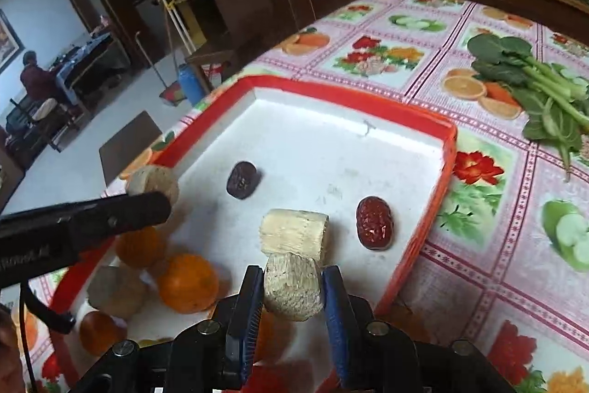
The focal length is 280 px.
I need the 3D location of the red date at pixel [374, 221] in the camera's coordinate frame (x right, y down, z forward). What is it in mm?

[47, 11, 149]

